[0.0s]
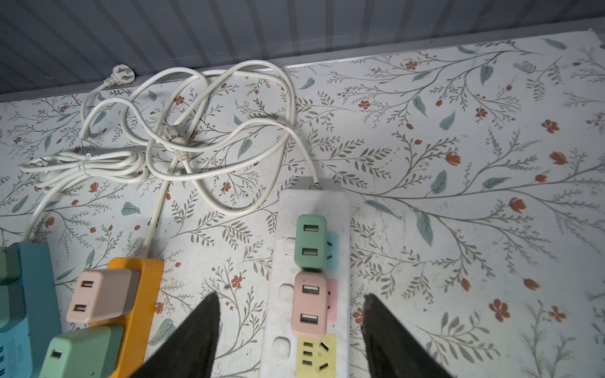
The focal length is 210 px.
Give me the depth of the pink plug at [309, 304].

about 15.8 cm

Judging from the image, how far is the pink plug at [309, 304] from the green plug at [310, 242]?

about 4.3 cm

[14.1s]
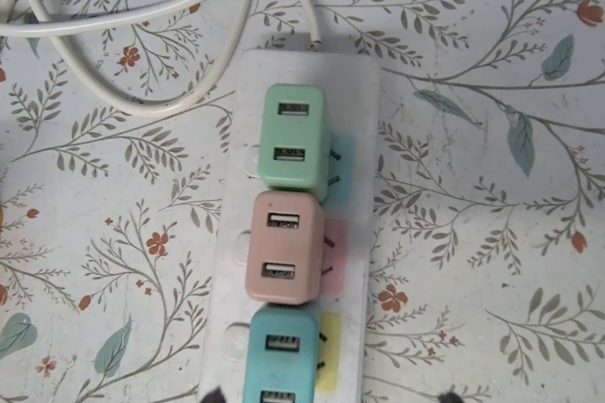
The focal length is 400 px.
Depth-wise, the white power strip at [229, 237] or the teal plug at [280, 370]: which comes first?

the teal plug

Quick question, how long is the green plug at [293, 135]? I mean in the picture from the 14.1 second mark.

about 4.1 cm

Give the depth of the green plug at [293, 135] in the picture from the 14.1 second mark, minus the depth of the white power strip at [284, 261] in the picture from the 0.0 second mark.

-5.7 cm

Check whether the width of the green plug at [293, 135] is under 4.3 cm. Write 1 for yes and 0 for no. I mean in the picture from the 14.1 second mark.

1

